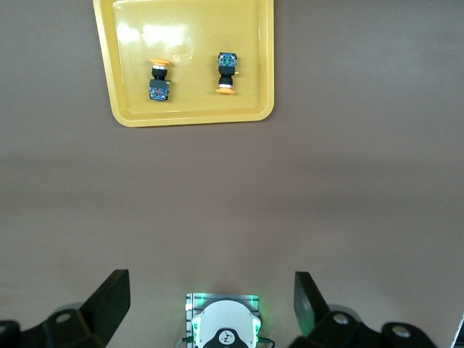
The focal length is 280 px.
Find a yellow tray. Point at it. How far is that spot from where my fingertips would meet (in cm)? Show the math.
Where the fingertips would meet: pixel (215, 277), depth ≈ 16.4 cm
Yellow tray: pixel (188, 117), depth ≈ 58.6 cm
Ahead = object depth − fingertip depth = 58.6 − 16.4 = 42.2 cm
Right of the fingertips ≈ -8.3 cm
Down from the fingertips ≈ -18.1 cm
Distance = √(ahead² + right² + down²) = √(42.2² + (-8.3)² + (-18.1)²) = 46.7 cm
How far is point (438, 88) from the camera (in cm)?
59.2
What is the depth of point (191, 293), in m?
0.754
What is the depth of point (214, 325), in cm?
68.6
